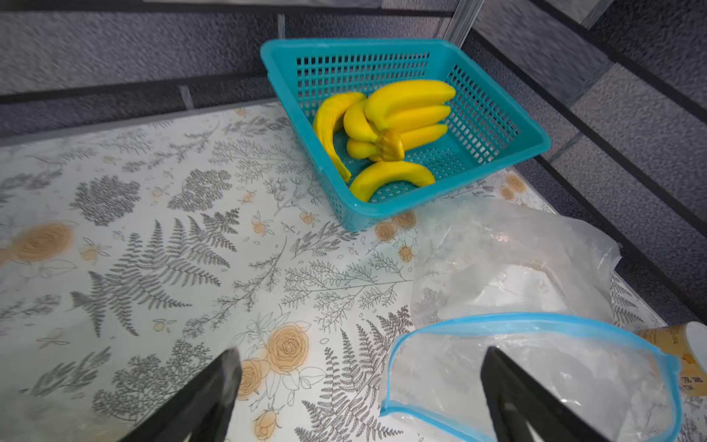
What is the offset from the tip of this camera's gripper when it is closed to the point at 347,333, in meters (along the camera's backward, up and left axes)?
(-0.169, -0.063, 0.011)

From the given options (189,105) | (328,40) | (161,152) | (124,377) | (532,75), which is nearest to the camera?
(124,377)

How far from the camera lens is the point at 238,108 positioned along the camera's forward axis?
384 mm

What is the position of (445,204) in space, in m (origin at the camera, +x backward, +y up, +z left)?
(-0.395, 0.022, -0.140)

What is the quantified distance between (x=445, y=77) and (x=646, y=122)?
0.312m

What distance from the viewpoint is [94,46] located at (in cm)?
27.2

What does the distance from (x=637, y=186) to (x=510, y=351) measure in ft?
1.189

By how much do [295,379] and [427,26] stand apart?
634 millimetres

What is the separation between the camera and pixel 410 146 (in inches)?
15.58

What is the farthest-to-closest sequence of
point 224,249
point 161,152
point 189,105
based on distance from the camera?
1. point 189,105
2. point 161,152
3. point 224,249

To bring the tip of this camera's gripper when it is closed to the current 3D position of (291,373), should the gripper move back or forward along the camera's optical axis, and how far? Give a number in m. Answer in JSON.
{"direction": "forward", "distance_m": 0.139}

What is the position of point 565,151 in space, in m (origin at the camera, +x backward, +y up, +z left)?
(-0.475, 0.122, -0.398)

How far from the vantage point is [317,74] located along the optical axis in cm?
35.7

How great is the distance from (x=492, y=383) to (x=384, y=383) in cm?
19.2

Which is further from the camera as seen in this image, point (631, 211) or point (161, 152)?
point (631, 211)

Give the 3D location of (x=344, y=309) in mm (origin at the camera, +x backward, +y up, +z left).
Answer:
(-276, -94, 14)

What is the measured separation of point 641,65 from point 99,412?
2.414ft

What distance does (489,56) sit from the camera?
0.533 meters

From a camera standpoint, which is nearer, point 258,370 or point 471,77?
point 258,370

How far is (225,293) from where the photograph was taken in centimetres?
25.4

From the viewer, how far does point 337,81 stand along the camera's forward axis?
387 millimetres

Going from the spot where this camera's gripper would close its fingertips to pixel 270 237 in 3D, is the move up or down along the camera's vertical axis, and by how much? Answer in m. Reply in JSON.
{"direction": "up", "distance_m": 0.030}

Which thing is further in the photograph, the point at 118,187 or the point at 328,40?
the point at 328,40

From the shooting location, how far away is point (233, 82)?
1.284ft

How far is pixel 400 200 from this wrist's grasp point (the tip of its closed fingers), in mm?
159

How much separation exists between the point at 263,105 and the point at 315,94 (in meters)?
0.091

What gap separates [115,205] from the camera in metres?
0.270
